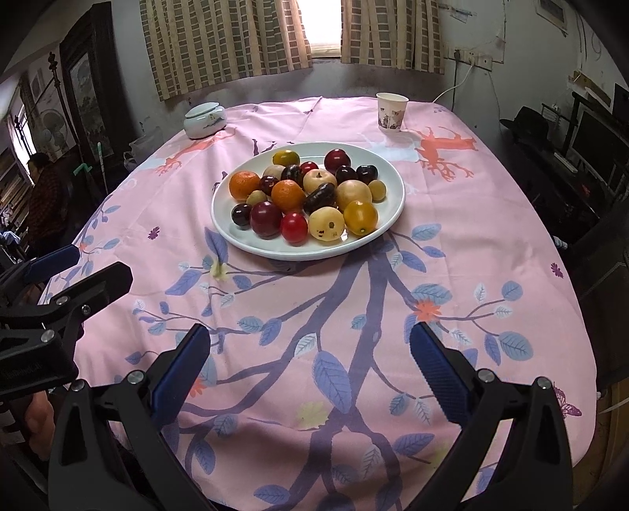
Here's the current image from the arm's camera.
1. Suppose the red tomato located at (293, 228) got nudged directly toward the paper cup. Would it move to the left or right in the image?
Right
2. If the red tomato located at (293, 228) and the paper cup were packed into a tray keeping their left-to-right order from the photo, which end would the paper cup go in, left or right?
Right
